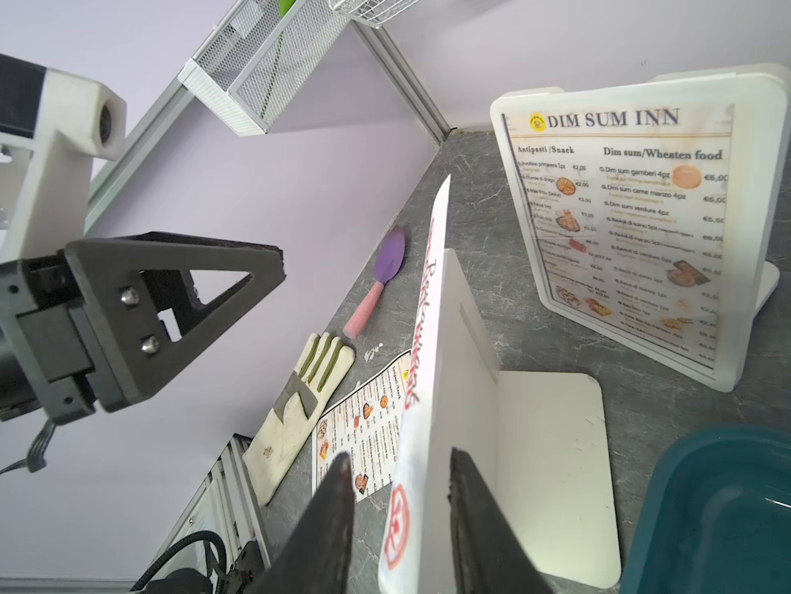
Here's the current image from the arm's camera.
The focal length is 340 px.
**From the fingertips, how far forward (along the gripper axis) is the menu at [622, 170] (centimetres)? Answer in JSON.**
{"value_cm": 16}

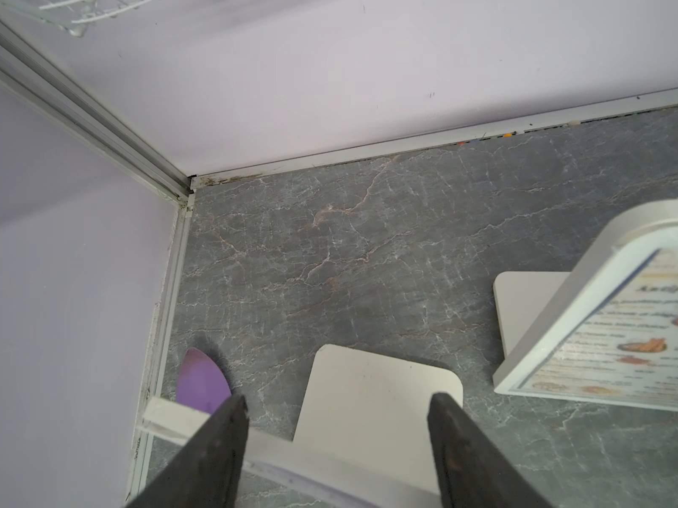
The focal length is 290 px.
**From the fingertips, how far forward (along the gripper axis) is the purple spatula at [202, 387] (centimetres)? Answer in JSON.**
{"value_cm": 16}

